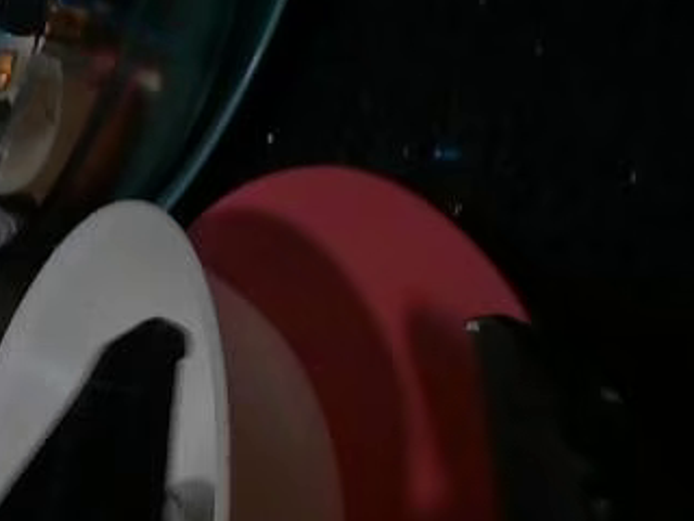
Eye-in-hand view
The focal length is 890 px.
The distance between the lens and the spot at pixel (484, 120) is 0.19 meters.
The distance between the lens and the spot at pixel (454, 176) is 0.19 meters.
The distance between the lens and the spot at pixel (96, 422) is 0.08 meters.
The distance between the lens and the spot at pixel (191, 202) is 0.27 meters.
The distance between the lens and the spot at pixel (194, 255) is 0.15 meters.
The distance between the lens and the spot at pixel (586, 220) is 0.16 meters.
